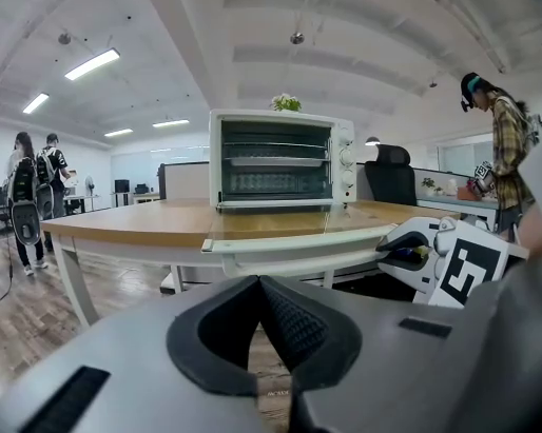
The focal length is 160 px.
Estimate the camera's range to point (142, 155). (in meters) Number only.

4.3

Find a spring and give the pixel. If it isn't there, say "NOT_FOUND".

NOT_FOUND

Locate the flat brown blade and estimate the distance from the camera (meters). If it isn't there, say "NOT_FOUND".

NOT_FOUND

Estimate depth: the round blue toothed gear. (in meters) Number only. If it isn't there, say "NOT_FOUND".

NOT_FOUND

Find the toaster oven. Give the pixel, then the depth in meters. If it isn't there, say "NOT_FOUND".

(283, 161), 0.4 meters

